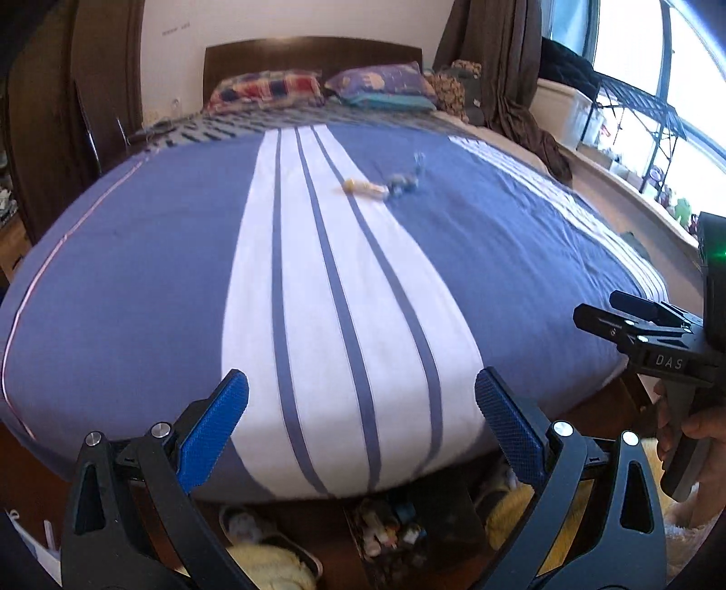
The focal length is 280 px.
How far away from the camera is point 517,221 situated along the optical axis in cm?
40.4

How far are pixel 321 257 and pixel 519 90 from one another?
5.191 feet

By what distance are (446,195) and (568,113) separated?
3.912 ft

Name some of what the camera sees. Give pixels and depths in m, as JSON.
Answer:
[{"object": "trash", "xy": [365, 187], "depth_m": 0.392}, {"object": "bed", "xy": [136, 272], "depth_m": 0.244}, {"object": "bin", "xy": [390, 531], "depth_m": 0.424}]

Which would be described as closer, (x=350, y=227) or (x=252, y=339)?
(x=252, y=339)

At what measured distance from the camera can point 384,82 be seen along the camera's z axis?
127.5 centimetres

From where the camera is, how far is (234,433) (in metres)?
0.163

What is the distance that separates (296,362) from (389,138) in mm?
743

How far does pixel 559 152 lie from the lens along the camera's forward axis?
93.8 centimetres

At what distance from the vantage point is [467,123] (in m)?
1.302

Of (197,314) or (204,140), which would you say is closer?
(197,314)

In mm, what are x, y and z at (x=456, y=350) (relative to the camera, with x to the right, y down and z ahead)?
(74, 46, 213)

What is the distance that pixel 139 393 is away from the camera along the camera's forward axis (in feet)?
0.516

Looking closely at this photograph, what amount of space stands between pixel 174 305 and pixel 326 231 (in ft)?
0.617

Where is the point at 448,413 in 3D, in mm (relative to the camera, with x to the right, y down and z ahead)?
(66, 95, 199)

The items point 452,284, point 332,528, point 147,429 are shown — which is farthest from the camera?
point 332,528

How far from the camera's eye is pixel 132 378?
0.163m

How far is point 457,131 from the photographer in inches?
42.25
